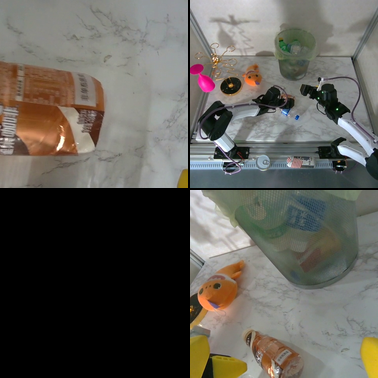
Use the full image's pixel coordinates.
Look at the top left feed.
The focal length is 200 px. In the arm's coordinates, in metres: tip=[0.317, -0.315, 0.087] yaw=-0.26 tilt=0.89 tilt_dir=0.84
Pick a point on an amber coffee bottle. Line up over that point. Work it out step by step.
Amber coffee bottle: pixel (11, 110)
Spot straight below the gripper: (32, 173)
Gap right in the image ~ -0.031 m
Gap up in the image ~ 0.034 m
Image right, in the arm's axes = (cos(yaw), sin(yaw)) = (cos(-0.26), sin(-0.26)) = (0.966, -0.257)
Image up, in the arm's axes = (-sin(yaw), cos(yaw)) = (0.257, 0.966)
Move = gap right * image right + gap up * image up = -0.031 * (0.966, -0.257) + 0.034 * (0.257, 0.966) = (-0.021, 0.041) m
Target = tip + move = (0.317, -0.315) + (-0.021, 0.041) = (0.296, -0.274) m
Length of the move = sqrt((-0.021)**2 + 0.041**2) = 0.046 m
Lined up before moving (within 0.02 m)? 0.046 >= 0.02, so no
